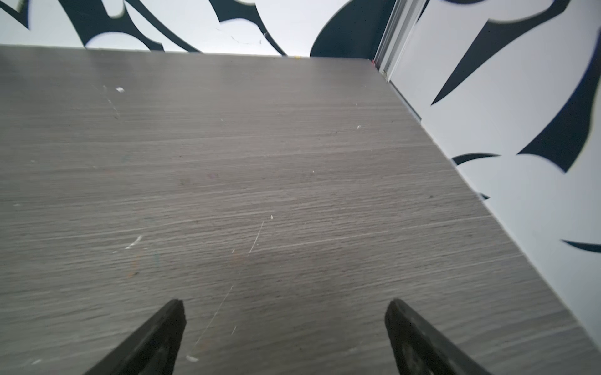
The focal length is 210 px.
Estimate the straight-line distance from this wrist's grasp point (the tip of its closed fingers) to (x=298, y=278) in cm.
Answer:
6.7

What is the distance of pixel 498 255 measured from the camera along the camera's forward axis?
19.0cm

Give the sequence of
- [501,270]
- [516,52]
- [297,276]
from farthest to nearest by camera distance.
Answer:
1. [516,52]
2. [501,270]
3. [297,276]

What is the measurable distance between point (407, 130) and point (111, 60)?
0.436 m

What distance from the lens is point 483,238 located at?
0.199 metres

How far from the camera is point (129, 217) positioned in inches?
6.81

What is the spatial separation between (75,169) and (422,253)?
32.0cm

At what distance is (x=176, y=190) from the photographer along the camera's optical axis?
0.193 m

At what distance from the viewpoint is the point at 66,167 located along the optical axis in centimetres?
19.5

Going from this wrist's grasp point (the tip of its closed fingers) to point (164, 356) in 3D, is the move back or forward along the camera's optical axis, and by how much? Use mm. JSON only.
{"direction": "back", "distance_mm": 26}

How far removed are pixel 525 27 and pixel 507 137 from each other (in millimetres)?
112

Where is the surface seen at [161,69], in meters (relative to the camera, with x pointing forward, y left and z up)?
(0.312, 0.184, 0.166)

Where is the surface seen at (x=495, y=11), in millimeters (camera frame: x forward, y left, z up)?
(260, -258, 206)

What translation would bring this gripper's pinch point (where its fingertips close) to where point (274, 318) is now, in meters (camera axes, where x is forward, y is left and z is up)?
(0.048, 0.007, -0.031)

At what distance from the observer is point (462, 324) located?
0.499 feet

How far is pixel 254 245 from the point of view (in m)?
0.170

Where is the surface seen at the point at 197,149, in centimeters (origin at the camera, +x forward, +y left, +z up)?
(22.6, 9.5, 4.0)

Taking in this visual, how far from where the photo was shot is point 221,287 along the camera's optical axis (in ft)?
0.492

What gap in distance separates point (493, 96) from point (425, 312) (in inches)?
10.93

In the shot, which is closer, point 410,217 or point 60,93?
point 410,217

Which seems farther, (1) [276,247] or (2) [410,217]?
(2) [410,217]

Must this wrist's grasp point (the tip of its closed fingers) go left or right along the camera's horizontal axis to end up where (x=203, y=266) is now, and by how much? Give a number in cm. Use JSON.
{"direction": "left", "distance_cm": 6.1}

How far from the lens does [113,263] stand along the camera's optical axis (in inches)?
5.97

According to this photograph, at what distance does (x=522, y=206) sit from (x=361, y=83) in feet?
0.858

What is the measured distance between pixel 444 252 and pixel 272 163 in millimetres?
179

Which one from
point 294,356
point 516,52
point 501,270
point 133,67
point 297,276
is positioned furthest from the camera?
point 133,67

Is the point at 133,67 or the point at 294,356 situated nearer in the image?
the point at 294,356
